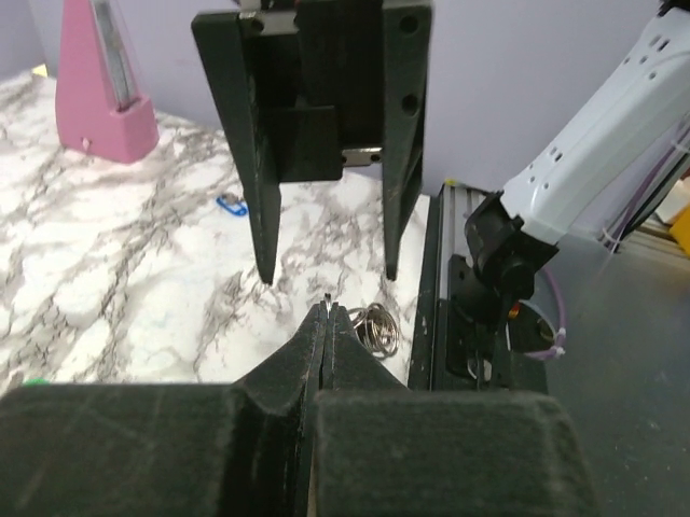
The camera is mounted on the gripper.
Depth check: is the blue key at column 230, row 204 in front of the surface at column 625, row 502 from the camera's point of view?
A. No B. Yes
A
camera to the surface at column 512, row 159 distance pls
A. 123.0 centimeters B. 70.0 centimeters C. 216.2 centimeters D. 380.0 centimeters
B
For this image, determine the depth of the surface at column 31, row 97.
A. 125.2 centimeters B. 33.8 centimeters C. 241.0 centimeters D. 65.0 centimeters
D
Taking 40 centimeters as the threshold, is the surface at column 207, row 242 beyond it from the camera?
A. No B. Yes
B
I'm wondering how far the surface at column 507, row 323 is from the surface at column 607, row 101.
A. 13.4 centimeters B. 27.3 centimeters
B
